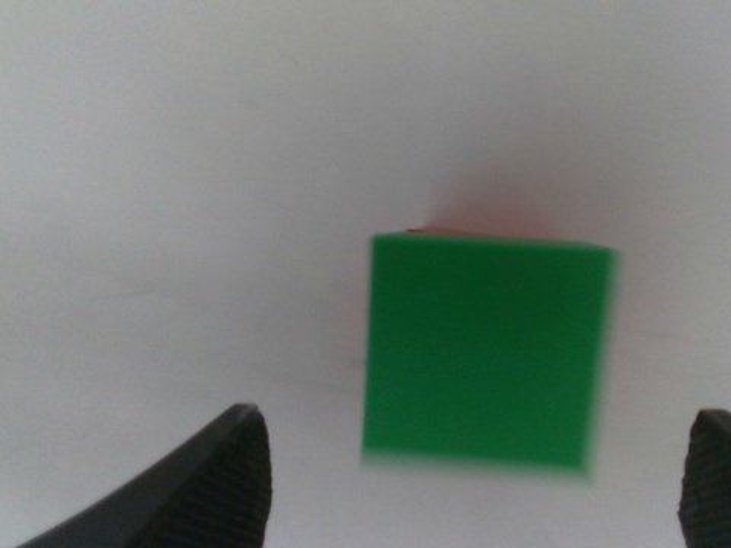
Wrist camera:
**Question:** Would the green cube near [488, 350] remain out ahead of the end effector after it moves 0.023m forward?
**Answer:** yes

